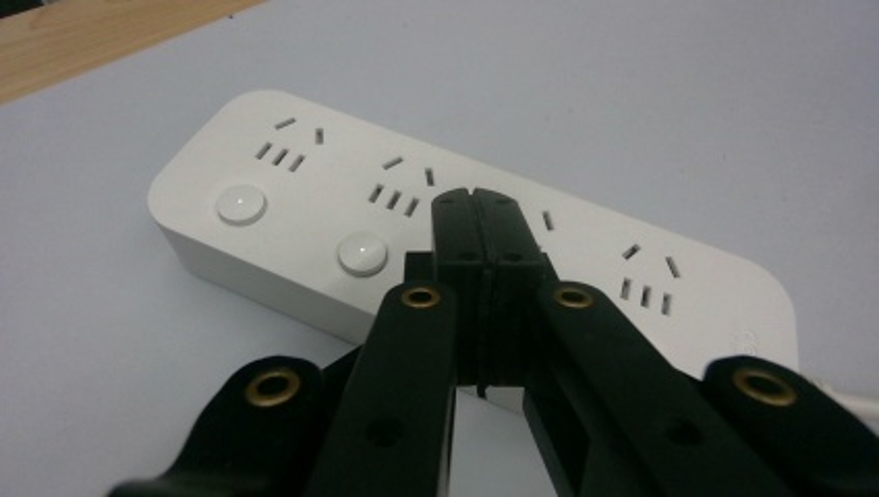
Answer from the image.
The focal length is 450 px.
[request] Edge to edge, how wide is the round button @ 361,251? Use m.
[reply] 0.014 m
